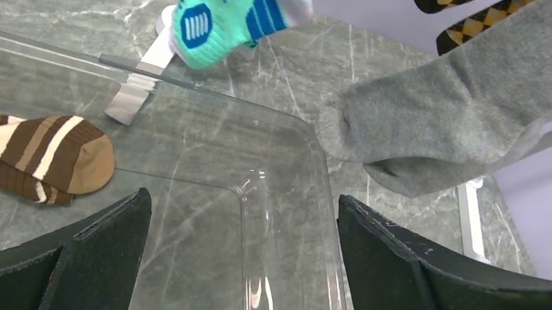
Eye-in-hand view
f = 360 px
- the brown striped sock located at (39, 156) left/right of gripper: left
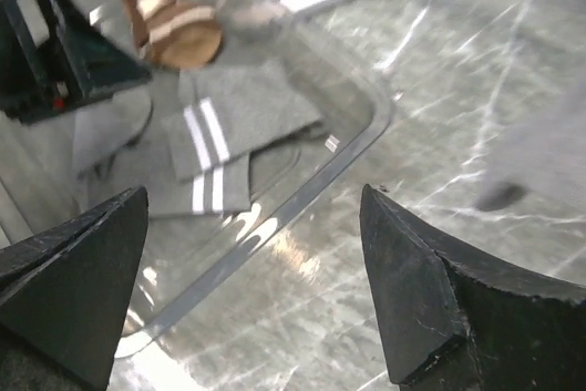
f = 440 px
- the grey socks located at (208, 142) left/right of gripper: left
